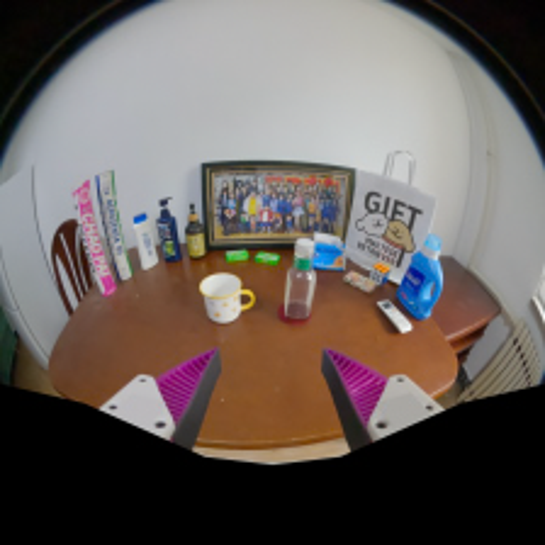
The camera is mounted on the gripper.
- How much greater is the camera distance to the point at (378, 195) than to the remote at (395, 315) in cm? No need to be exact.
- Depth difference is 11 cm.
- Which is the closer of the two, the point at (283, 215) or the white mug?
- The white mug is closer.
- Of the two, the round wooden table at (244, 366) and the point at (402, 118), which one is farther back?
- It's the point at (402, 118).
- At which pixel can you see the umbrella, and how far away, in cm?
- The camera can't see the umbrella from here.
